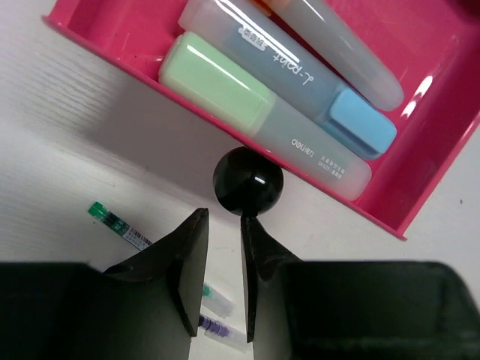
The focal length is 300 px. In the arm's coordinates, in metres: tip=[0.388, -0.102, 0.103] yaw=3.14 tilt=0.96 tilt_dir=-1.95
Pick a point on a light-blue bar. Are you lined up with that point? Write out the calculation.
Light-blue bar: at (300, 75)
Spot straight below the gripper: (175, 202)
Error right in the image ≈ 0.023 m
Error up in the image ≈ 0.065 m
Image right, in the arm's axes = (cos(yaw), sin(yaw)) = (cos(3.14), sin(3.14)) = (-1.000, 0.002)
Image up, in the arm's axes = (-sin(yaw), cos(yaw)) = (-0.002, -1.000)
Move = error right × image right + error up × image up = 0.023 × (-1.000, 0.002) + 0.065 × (-0.002, -1.000) = (-0.023, -0.065) m
Goal = tip + move = (0.388, -0.102) + (-0.023, -0.065) = (0.365, -0.167) m
Distance to move = √((-0.023)² + (-0.065)²) = 0.069 m
Lined up (within 0.02 m)? 0.069 ≥ 0.02, so no
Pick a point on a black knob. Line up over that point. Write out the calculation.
Black knob: at (247, 182)
Spot straight below the gripper: (175, 202)
Error right in the image ≈ 0.004 m
Error up in the image ≈ 0.018 m
Image right, in the arm's axes = (cos(yaw), sin(yaw)) = (cos(3.14), sin(3.14)) = (-1.000, 0.002)
Image up, in the arm's axes = (-sin(yaw), cos(yaw)) = (-0.002, -1.000)
Move = error right × image right + error up × image up = 0.004 × (-1.000, 0.002) + 0.018 × (-0.002, -1.000) = (-0.004, -0.018) m
Goal = tip + move = (0.388, -0.102) + (-0.004, -0.018) = (0.384, -0.120) m
Distance to move = √((-0.004)² + (-0.018)²) = 0.018 m
Lined up before the move (within 0.02 m)? 0.018 < 0.02, so yes
